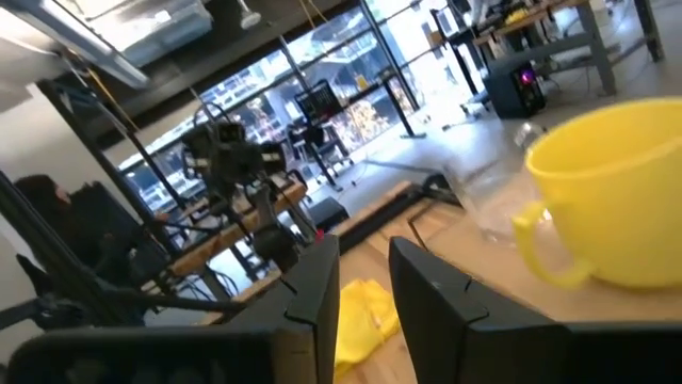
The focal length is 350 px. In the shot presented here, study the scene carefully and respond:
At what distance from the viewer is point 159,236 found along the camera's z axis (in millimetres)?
2220

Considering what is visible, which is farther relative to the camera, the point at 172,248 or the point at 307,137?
the point at 307,137

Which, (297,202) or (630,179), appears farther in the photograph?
(297,202)

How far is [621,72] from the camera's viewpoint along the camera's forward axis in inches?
125.95

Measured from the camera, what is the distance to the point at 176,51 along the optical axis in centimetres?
427.2

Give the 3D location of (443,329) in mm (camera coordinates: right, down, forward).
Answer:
(21, 28, 71)

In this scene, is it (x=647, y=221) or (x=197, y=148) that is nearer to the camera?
(x=647, y=221)

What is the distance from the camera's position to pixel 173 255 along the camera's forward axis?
198.8 cm

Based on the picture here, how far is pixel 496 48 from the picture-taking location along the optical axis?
3677 millimetres

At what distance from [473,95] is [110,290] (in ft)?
15.252

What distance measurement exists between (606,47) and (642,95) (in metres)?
0.629

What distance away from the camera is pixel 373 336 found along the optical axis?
0.501m

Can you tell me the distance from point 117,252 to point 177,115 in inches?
113.37

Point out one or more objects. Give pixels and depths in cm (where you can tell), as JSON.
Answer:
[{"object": "glass cup", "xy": [501, 203]}, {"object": "yellow mug", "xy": [617, 213], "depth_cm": 18.1}]

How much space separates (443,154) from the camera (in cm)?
384.5

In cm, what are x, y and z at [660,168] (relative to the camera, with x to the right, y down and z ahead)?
(15.4, -1.1, 16.4)

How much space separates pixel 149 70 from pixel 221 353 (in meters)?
5.061

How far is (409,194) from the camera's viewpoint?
35.47 inches
